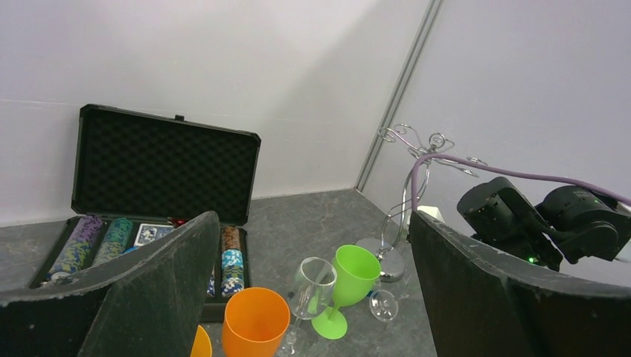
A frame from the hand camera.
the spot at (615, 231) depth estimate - 337mm
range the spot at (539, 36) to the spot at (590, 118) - 226mm
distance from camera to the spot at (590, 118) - 688mm
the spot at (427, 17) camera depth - 968mm
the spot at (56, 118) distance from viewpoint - 587mm
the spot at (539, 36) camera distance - 753mm
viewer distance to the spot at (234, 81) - 745mm
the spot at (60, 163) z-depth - 627mm
